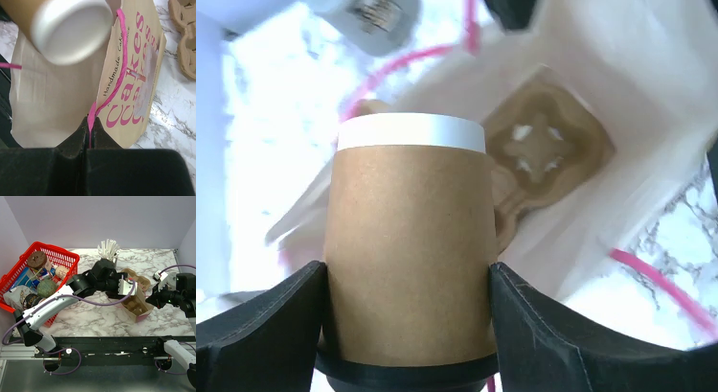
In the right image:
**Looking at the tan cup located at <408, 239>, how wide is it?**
6.3cm

